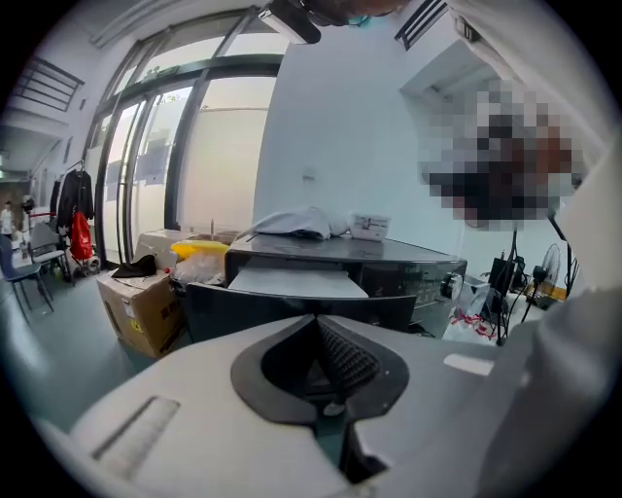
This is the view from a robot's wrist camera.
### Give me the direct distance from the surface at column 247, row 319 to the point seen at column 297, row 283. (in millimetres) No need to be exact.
About 74 millimetres.

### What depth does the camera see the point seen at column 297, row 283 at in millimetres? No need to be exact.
About 169 millimetres.

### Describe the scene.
A fisheye view shows a bright indoor room with pale walls and tall, dark-framed glass doors. A grey and black gripper fills the foreground, with a dark, glossy piece of furniture behind it holding a grey bundle and a small white container. Boxes, chairs and hanging clothes are on the left, while a person with a blurred-out face leans in on the right.

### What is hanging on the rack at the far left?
Dark clothes and a red bag-like item

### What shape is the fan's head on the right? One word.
Round

